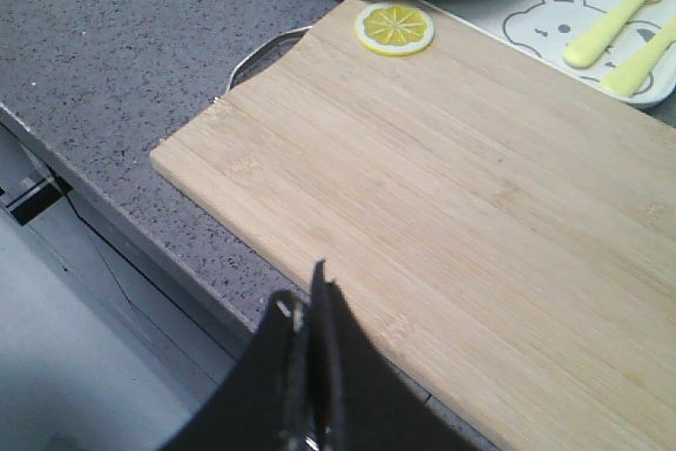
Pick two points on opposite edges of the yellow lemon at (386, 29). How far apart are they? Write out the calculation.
True span ≈ 5.8 cm
Opposite edges: (355, 29), (433, 29)
Span in pixels = 433 - 355 = 78 px
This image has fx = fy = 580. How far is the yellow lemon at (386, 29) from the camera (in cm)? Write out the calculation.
Depth = focal length * true span / span in pixels = 580 * 5.8 / 78 = 43.1 cm
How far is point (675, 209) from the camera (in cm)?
34.0
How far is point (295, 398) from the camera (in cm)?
7.7
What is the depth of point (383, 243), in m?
0.328
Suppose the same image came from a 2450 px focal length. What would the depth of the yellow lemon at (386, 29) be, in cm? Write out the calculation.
Depth = focal length * true span / span in pixels = 2450 * 5.8 / 78 = 182.2 cm
